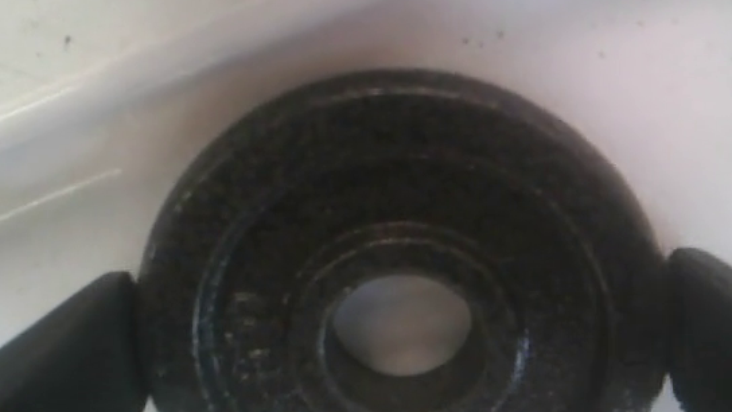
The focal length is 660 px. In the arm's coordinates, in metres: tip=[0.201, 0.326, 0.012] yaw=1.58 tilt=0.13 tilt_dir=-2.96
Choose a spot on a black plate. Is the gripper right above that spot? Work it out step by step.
Black plate: at (401, 313)
Going straight down, the gripper lands at: (387, 352)
Gap right in the image: about 0.002 m
Gap up in the image: about 0.007 m
Image right, in the arm's axes = (cos(yaw), sin(yaw)) = (cos(1.58), sin(1.58)) = (-0.009, 1.000)
Image up, in the arm's axes = (-sin(yaw), cos(yaw)) = (-1.000, -0.009)
Move = gap right * image right + gap up * image up = 0.002 * (-0.009, 1.000) + 0.007 * (-1.000, -0.009) = (-0.007, 0.002) m
New position = tip + move = (0.201, 0.326) + (-0.007, 0.002) = (0.194, 0.328) m
Length of the move = sqrt((-0.007)^2 + 0.002^2) = 0.007 m
Lined up (within 0.02 m)? 0.007 < 0.02, so yes
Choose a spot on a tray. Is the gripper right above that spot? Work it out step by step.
Tray: at (716, 58)
Going straight down, the gripper lands at: (387, 352)
Gap right in the image: about 0.056 m
Gap up in the image: about 0.052 m
Image right, in the arm's axes = (cos(yaw), sin(yaw)) = (cos(1.58), sin(1.58)) = (-0.009, 1.000)
Image up, in the arm's axes = (-sin(yaw), cos(yaw)) = (-1.000, -0.009)
Move = gap right * image right + gap up * image up = 0.056 * (-0.009, 1.000) + 0.052 * (-1.000, -0.009) = (-0.053, 0.056) m
New position = tip + move = (0.201, 0.326) + (-0.053, 0.056) = (0.148, 0.382) m
Length of the move = sqrt((-0.053)^2 + 0.056^2) = 0.077 m
Lined up (within 0.02 m)? 0.077 >= 0.02, so no
